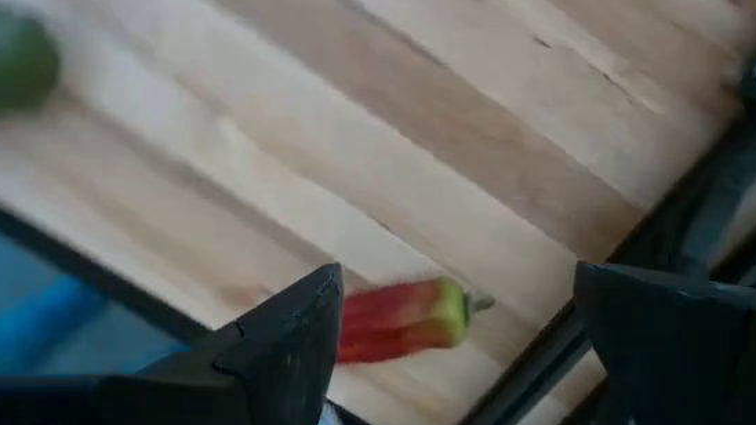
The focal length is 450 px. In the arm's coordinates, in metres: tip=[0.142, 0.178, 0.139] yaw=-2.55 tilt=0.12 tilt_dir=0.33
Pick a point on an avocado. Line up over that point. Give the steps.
Avocado: at (14, 53)
Going straight down, the gripper lands at: (469, 150)
Error right in the picture ≈ -0.238 m
Error up in the picture ≈ 0.054 m
Picture right, in the arm's axes = (cos(yaw), sin(yaw)) = (cos(-2.55), sin(-2.55)) = (-0.830, -0.558)
Picture up, in the arm's axes = (-sin(yaw), cos(yaw)) = (0.558, -0.830)
Move = error right · picture right + error up · picture up = -0.238 · (-0.830, -0.558) + 0.054 · (0.558, -0.830) = (0.228, 0.088) m
Target = tip + move = (0.142, 0.178) + (0.228, 0.088) = (0.370, 0.266) m
Length of the move = √(0.228² + 0.088²) = 0.244 m
Lined up already (within 0.02 m)? 0.244 ≥ 0.02, so no
